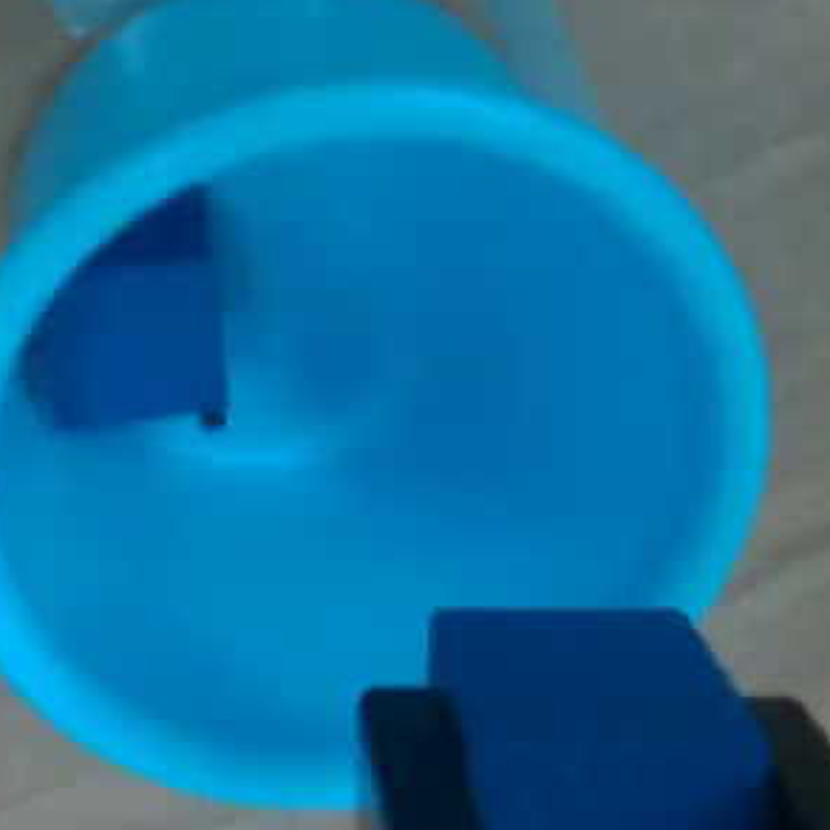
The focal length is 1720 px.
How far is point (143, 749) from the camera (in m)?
0.219
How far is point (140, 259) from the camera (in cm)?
24.2
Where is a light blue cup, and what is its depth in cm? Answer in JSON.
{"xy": [497, 361], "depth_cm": 26.1}
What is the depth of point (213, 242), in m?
0.268
